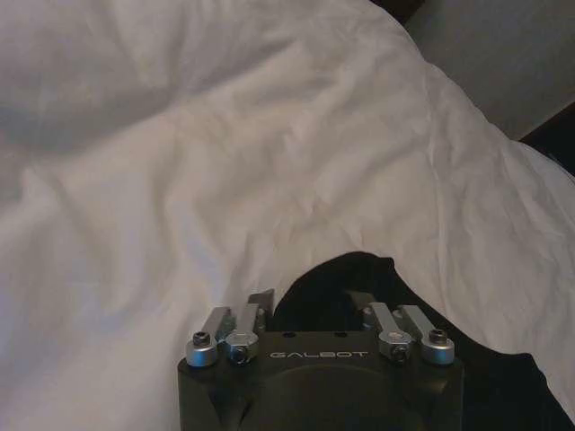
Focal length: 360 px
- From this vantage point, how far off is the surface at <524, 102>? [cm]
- The surface at <524, 102> sits about 293.6 cm away.
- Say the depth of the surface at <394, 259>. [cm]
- Its depth is about 34.8 cm.
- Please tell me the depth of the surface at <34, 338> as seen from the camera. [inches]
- The depth is 5.9 in.
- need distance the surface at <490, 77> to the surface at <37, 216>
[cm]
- Estimated: 344.0 cm.
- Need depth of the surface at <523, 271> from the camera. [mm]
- Roughly 542 mm from the viewpoint.
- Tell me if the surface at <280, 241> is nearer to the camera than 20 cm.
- nope
